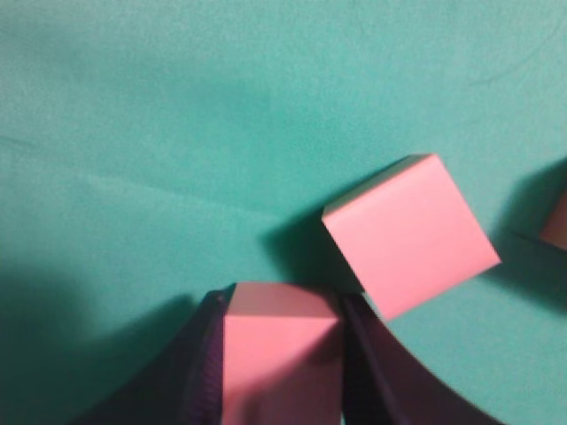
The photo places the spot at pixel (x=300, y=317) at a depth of 106 millimetres.
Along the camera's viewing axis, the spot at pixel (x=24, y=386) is 156 millimetres out.
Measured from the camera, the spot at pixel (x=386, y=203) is 106 millimetres away.
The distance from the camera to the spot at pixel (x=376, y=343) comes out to 90 millimetres.
